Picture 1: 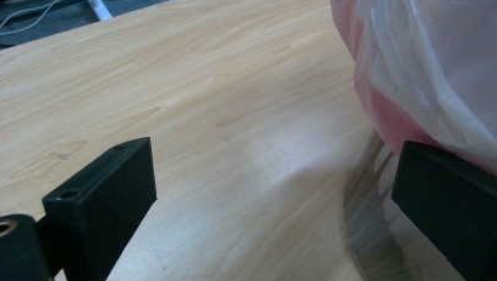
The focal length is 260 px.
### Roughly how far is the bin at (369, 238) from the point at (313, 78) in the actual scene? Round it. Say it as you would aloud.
Seventeen centimetres

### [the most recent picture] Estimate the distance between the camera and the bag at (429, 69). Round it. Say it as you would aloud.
Eight centimetres

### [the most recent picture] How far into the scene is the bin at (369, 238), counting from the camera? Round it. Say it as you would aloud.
Nineteen centimetres

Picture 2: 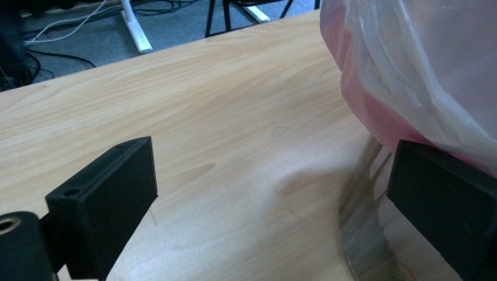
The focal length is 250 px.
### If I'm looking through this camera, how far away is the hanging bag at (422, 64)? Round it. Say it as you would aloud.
Eight centimetres

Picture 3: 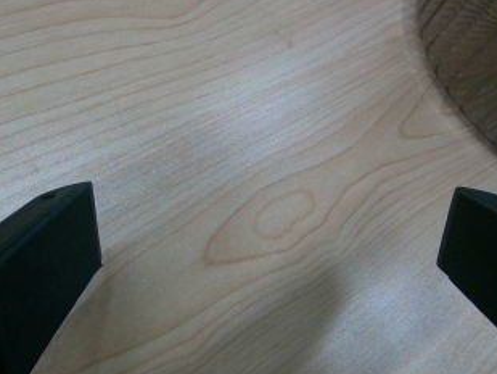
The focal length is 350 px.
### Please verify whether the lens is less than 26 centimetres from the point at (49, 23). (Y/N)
Y

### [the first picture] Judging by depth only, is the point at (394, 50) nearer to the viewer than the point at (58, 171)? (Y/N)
Y

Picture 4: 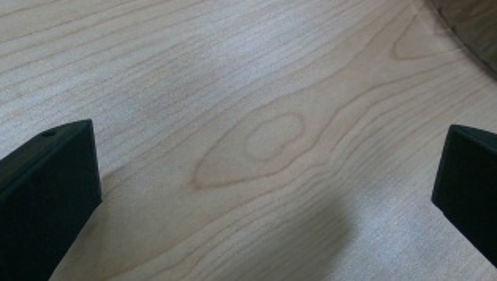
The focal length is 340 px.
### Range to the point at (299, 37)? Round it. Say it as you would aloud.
Thirteen centimetres

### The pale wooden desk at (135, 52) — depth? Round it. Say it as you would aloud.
Twelve centimetres

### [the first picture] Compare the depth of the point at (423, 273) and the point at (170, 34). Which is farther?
The point at (170, 34)

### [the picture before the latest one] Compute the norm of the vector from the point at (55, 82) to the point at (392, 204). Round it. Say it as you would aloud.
Thirteen centimetres

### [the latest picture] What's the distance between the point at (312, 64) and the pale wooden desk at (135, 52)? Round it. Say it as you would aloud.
Seven centimetres

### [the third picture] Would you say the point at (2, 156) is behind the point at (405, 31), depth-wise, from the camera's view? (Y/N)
N

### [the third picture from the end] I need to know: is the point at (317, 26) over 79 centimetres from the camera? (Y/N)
N

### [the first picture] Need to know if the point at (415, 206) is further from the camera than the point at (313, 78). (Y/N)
N

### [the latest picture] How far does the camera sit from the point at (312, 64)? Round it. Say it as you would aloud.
Thirteen centimetres

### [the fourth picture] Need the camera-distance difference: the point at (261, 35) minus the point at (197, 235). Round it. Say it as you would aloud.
Three centimetres

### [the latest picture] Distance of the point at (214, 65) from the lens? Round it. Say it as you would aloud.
Twelve centimetres

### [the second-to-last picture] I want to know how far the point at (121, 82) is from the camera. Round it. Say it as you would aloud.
Thirteen centimetres

